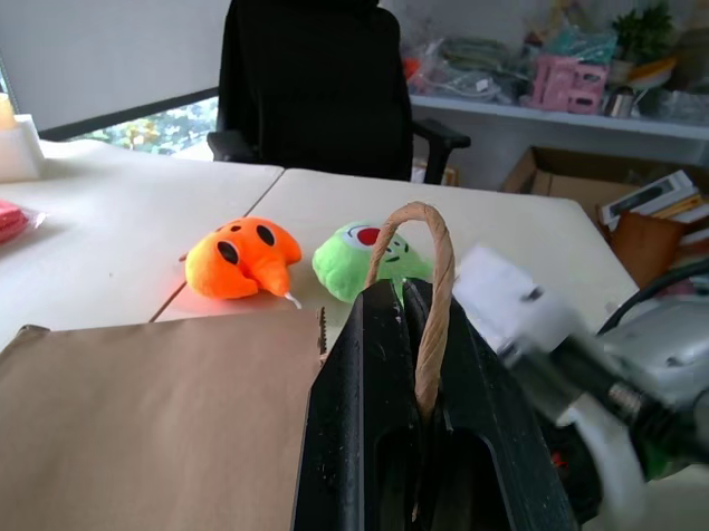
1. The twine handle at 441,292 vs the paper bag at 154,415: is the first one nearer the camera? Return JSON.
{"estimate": true}
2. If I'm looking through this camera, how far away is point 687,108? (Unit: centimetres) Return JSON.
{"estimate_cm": 127.8}
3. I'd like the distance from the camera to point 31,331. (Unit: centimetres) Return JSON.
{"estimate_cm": 28.9}
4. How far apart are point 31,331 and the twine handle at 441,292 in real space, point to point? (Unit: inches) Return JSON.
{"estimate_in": 12.6}
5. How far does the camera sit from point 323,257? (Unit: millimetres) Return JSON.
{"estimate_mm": 331}
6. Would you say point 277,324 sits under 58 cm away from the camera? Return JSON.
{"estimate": true}
